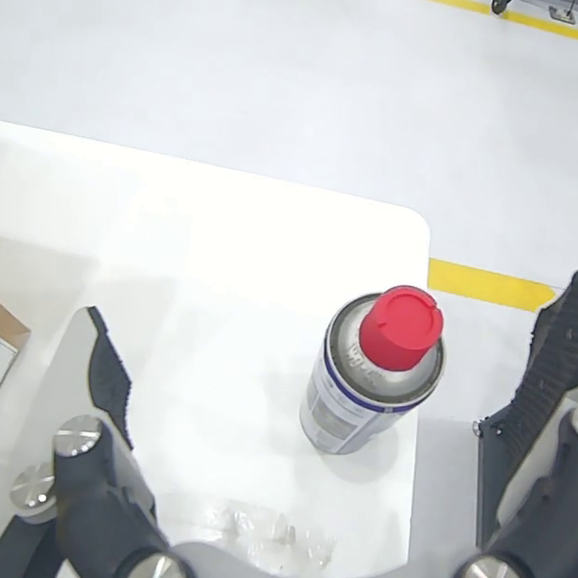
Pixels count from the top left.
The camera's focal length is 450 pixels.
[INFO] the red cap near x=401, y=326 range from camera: 20cm.
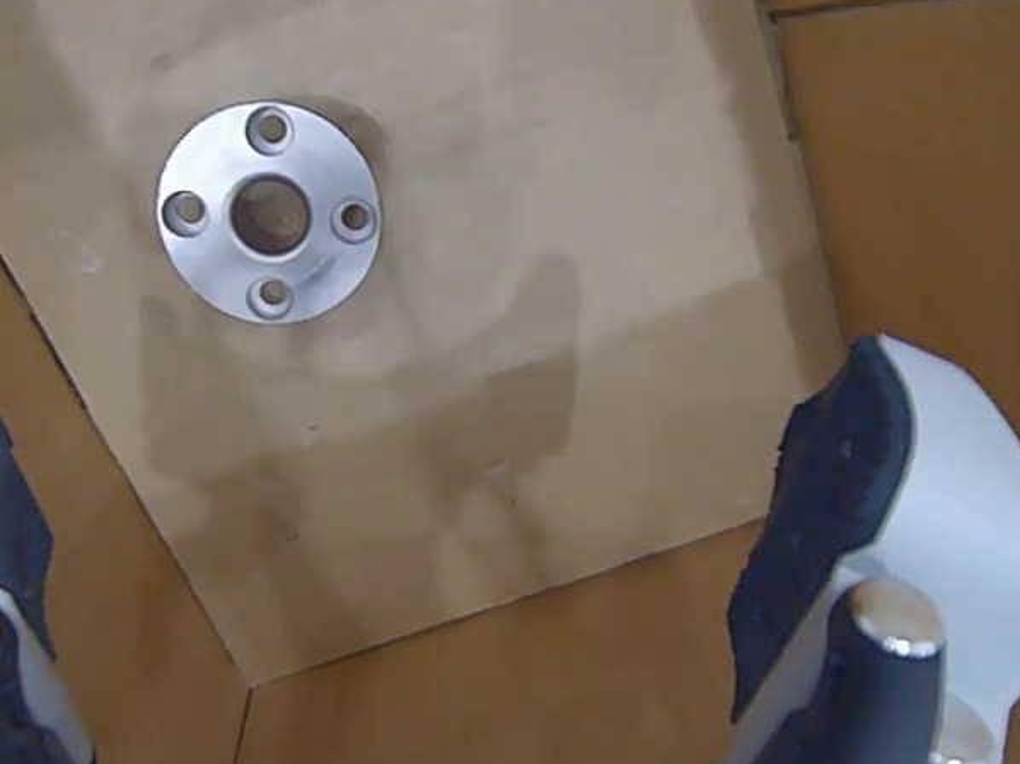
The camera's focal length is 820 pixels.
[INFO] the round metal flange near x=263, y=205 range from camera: 21cm.
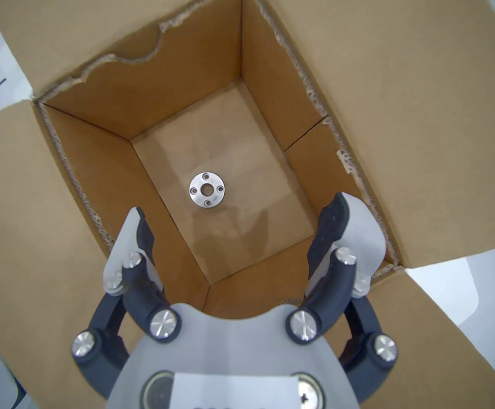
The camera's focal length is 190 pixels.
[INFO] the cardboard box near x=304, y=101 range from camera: 17cm.
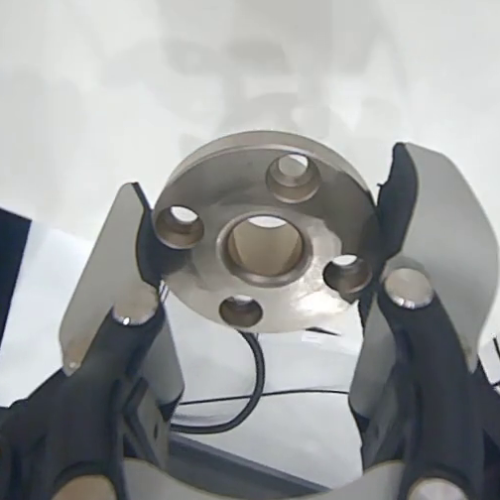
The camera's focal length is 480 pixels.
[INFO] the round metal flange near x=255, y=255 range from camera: 12cm.
